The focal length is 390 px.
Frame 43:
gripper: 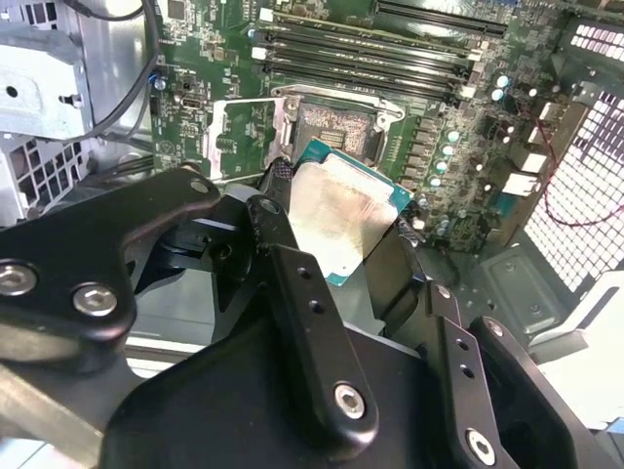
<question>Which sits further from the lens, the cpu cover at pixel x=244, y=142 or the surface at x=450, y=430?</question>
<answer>The cpu cover at pixel x=244, y=142</answer>
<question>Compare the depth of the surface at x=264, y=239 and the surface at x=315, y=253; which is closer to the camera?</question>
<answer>The surface at x=264, y=239</answer>
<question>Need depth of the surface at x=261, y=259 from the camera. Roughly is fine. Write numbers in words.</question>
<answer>Ninety-two millimetres</answer>
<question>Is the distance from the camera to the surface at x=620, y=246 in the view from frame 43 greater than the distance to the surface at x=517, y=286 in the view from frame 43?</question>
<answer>No</answer>
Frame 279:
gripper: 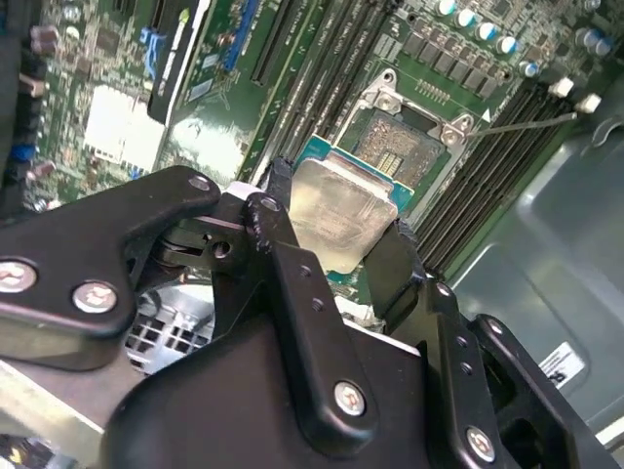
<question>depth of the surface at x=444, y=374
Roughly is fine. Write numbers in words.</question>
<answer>Eighty millimetres</answer>
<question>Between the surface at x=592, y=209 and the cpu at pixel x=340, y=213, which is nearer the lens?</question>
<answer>The cpu at pixel x=340, y=213</answer>
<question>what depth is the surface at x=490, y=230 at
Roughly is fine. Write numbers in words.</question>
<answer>Two hundred seventy-three millimetres</answer>
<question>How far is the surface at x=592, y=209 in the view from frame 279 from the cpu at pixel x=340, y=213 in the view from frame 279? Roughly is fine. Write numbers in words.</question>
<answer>One hundred fifty-five millimetres</answer>
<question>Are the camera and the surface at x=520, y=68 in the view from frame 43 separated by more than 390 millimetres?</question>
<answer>No</answer>
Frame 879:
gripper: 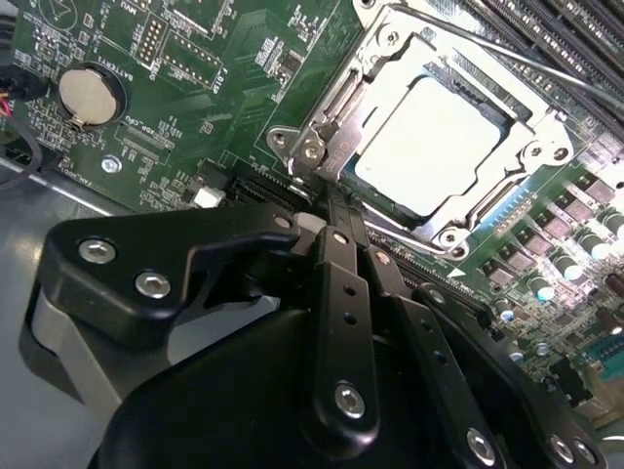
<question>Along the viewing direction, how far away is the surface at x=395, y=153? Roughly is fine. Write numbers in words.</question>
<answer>One hundred forty-three millimetres</answer>
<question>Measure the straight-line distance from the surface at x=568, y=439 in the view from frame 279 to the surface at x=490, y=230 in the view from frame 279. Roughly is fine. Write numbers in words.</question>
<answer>Two hundred nine millimetres</answer>
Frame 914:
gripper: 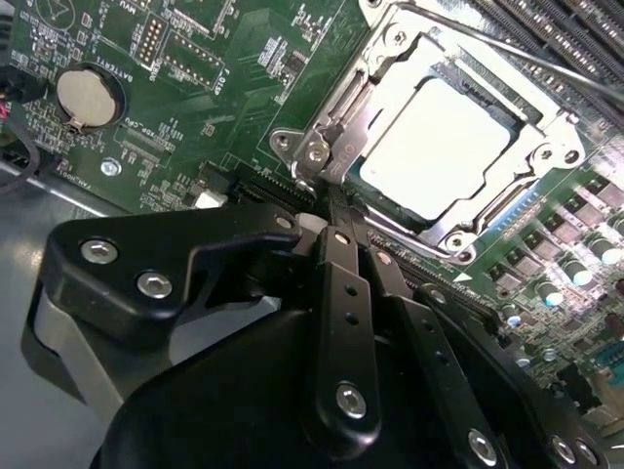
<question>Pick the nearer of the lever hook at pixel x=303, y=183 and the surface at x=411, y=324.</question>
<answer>The surface at x=411, y=324</answer>
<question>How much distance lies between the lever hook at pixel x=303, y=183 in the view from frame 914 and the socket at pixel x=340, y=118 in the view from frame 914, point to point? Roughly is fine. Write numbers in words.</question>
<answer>Twenty-nine millimetres</answer>
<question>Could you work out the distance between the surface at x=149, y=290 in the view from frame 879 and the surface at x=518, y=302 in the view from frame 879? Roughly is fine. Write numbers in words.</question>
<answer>One hundred seventy-nine millimetres</answer>
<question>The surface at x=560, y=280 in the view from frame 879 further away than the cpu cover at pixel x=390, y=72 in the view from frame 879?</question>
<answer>Yes</answer>
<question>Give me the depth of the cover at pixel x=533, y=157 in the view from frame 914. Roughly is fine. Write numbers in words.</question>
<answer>One hundred forty millimetres</answer>
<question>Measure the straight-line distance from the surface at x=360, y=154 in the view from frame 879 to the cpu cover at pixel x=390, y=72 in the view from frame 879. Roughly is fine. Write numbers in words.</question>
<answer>Thirty millimetres</answer>
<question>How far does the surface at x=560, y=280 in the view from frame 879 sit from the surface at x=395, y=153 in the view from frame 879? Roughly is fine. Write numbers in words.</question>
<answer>One hundred eight millimetres</answer>
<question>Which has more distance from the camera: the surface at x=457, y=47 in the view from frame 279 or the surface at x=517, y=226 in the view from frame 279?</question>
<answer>The surface at x=517, y=226 in the view from frame 279</answer>
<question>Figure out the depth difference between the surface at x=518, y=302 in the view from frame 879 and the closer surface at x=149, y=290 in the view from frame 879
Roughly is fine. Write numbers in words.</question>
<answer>One hundred twenty millimetres</answer>
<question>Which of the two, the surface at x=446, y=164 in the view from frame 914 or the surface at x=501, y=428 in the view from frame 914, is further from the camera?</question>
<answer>The surface at x=446, y=164 in the view from frame 914</answer>
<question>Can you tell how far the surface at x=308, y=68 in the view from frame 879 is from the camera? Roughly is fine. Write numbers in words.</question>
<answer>One hundred thirty-six millimetres</answer>
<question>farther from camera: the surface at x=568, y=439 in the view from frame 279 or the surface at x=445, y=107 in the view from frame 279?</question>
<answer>The surface at x=445, y=107 in the view from frame 279</answer>
